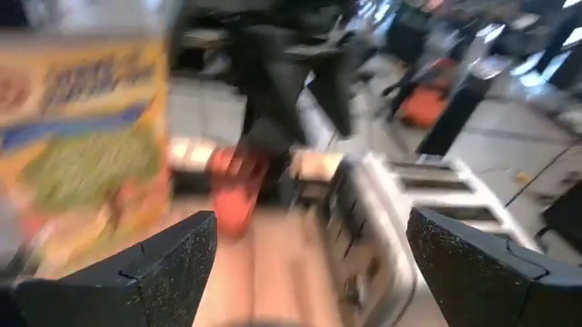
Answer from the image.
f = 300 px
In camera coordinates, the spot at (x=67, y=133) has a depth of 0.330 meters.
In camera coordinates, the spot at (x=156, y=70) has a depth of 0.371 meters.
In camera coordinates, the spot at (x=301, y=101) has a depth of 0.218 meters.
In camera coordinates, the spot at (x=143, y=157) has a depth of 0.429 meters.
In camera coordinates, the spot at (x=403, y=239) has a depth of 0.365 meters.
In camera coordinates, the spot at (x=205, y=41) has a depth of 0.216 meters.
